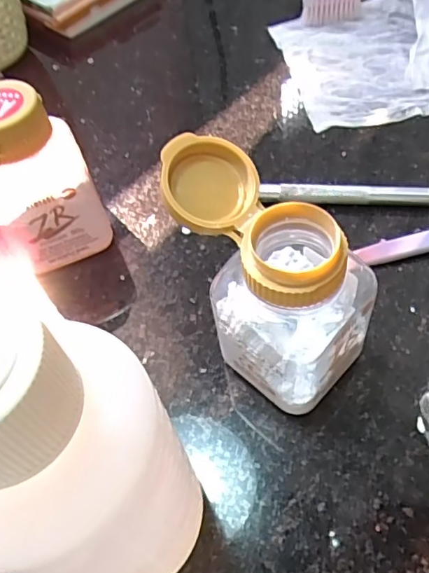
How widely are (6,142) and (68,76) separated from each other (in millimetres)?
156

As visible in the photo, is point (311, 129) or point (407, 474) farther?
point (311, 129)

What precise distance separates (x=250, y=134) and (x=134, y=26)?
138 millimetres

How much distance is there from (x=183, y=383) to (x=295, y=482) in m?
0.053

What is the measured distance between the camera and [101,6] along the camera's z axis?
1.121 feet

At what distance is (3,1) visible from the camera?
0.293 meters

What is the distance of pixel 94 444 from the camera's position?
0.301 feet

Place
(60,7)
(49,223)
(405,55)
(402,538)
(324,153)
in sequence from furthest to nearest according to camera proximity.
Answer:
(60,7) > (405,55) > (324,153) > (49,223) > (402,538)

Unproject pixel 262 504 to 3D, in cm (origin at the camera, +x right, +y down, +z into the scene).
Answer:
(1.6, 6.9, 16.9)

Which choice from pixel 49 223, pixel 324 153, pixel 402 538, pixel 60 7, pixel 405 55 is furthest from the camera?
pixel 60 7

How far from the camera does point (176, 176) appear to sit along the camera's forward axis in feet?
0.513

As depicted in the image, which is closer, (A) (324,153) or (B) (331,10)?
(A) (324,153)

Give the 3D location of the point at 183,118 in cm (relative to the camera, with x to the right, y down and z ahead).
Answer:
(-1.7, -9.1, 27.9)

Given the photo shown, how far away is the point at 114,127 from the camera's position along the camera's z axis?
28.2cm

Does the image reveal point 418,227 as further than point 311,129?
No

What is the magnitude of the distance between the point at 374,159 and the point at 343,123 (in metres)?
0.030

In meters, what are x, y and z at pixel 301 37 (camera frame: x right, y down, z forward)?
(0.053, -0.152, 0.310)

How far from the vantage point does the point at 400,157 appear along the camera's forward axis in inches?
9.69

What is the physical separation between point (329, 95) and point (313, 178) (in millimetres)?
62

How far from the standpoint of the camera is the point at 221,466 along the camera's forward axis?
0.580 feet

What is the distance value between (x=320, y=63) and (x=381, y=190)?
0.357 feet

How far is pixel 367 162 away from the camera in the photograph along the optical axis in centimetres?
24.6

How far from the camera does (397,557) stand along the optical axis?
15.7 centimetres
